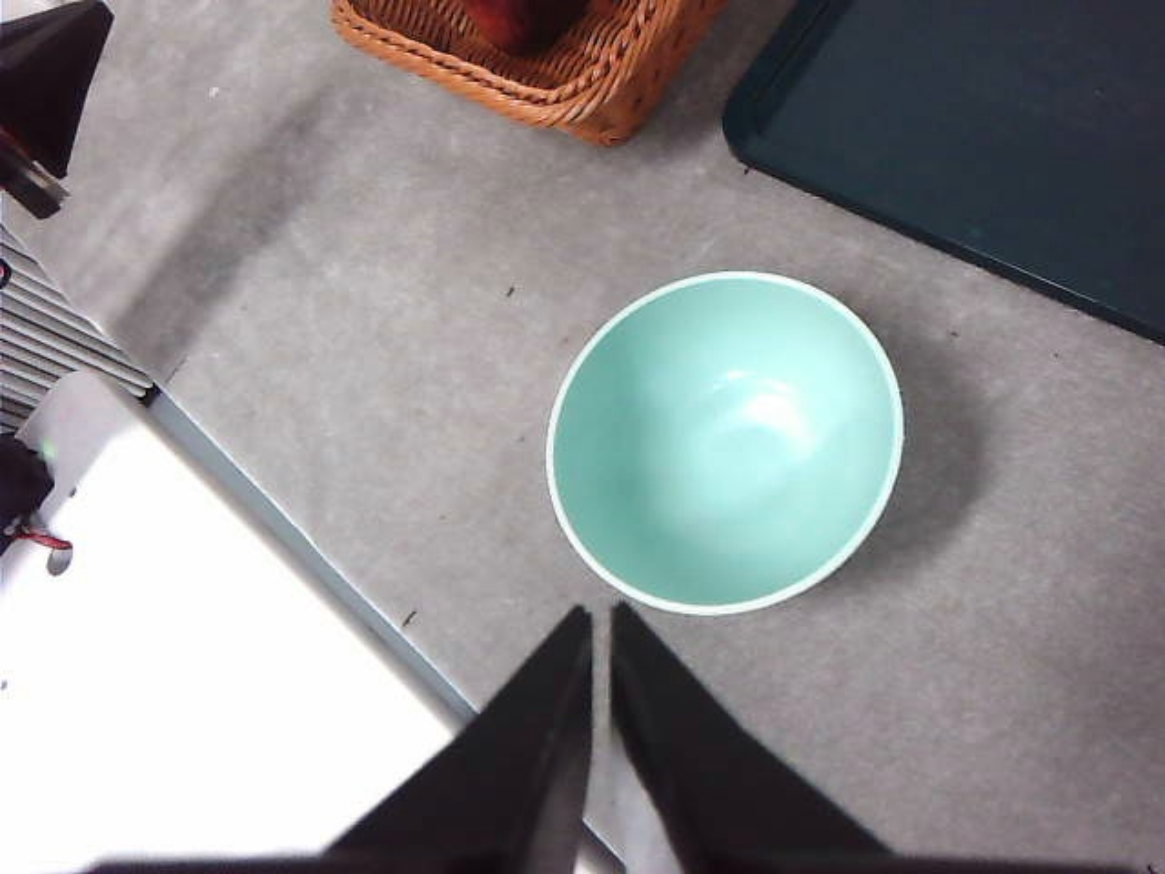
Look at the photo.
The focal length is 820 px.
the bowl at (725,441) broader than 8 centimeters Yes
